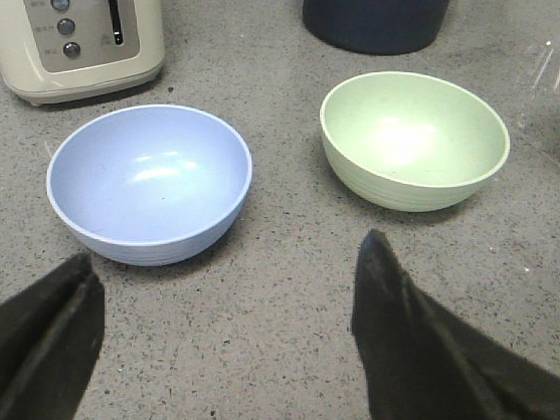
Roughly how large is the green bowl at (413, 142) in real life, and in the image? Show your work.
Actual size ≈ 12.6 cm
Opposite edges: (322, 136), (509, 147)
Size in the image = √((509 - 322)² + (147 - 136)²) = 187 px
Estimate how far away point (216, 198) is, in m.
0.364
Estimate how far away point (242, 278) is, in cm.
33.2
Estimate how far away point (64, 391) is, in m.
0.092
